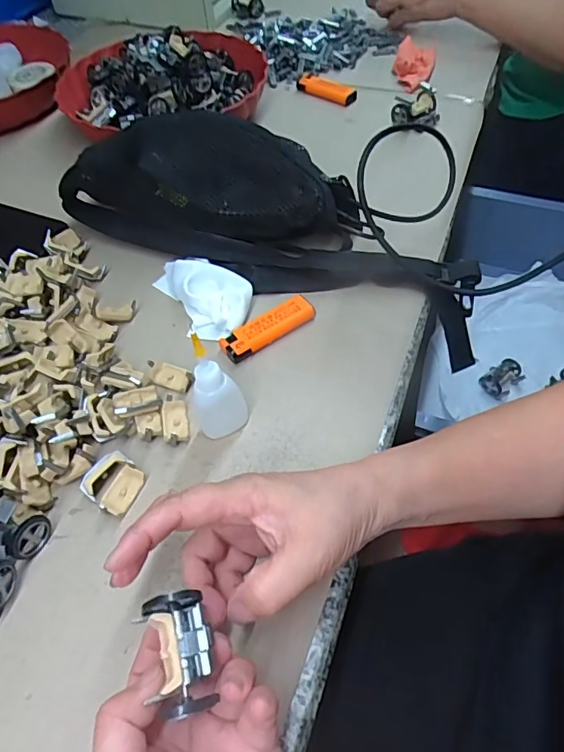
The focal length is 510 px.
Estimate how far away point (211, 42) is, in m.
0.574
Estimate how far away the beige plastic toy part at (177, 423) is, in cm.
36.5
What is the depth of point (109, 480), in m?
0.330
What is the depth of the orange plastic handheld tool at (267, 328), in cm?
40.7
